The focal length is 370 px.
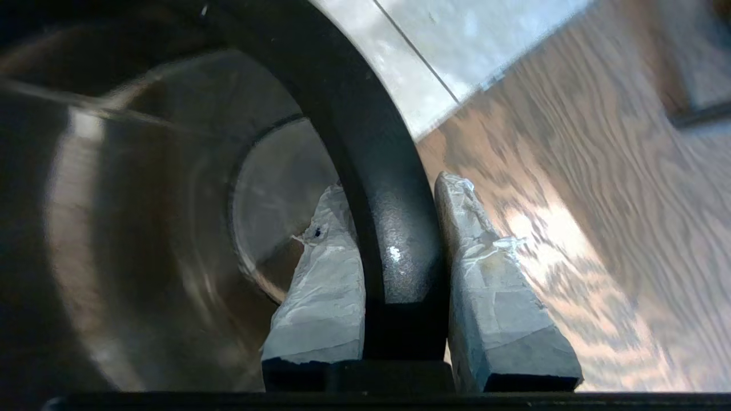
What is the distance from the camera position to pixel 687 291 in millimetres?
401

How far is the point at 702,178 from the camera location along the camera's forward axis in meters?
0.397

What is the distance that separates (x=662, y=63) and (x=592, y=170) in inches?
5.33

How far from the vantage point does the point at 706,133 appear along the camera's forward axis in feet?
1.270

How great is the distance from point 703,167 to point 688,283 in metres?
0.128

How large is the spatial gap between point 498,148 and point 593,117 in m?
0.118

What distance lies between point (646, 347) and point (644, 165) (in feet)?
0.653

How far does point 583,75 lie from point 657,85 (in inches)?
3.24

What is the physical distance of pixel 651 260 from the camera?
40.5 cm

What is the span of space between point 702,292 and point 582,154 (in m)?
0.200

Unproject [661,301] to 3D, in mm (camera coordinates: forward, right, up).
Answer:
(402, 325, -102)

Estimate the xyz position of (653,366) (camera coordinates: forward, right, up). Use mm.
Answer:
(392, 308, -170)

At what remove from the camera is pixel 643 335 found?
1.308ft

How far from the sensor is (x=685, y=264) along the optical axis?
1.322ft

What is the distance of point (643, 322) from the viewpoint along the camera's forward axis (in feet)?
1.317

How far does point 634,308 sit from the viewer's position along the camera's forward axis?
0.403m

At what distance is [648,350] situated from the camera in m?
0.395

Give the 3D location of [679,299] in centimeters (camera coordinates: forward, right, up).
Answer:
(40.1, 34.4, -10.0)
